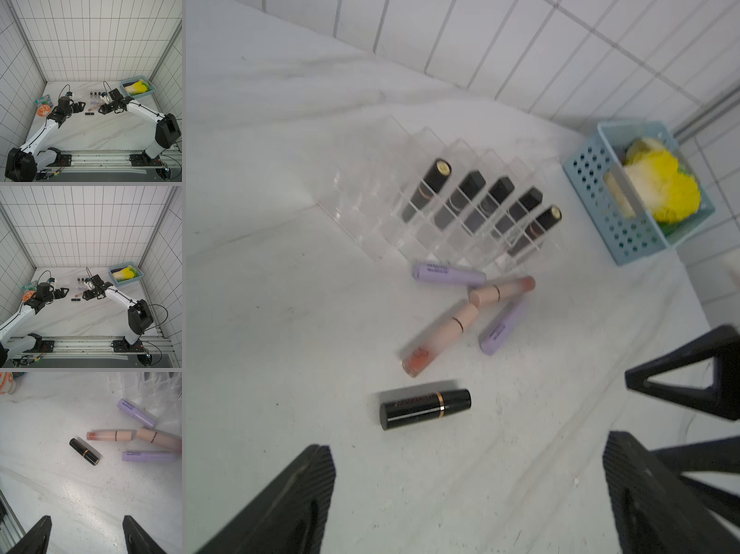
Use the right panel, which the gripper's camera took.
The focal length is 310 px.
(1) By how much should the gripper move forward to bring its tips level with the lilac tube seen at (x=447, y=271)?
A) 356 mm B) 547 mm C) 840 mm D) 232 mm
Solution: D
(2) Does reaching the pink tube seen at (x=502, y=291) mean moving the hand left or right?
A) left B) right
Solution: B
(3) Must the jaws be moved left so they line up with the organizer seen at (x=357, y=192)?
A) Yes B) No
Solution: A
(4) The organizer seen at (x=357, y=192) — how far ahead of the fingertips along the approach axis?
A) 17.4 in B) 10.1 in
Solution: B
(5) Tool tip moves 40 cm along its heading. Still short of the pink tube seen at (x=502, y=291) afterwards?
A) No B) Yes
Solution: A
